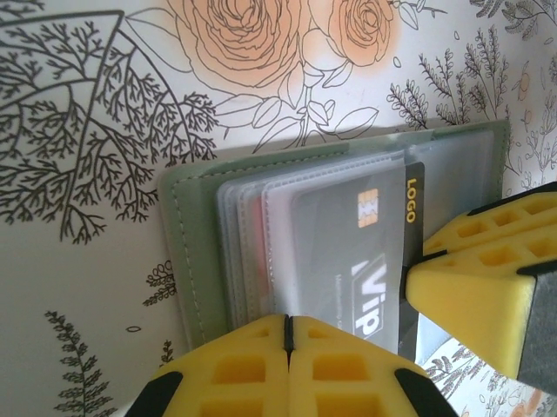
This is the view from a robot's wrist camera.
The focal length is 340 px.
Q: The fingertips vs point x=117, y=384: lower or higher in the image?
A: Higher.
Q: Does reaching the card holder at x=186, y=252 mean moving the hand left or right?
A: Left.
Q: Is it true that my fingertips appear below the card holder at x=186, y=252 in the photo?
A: Yes.
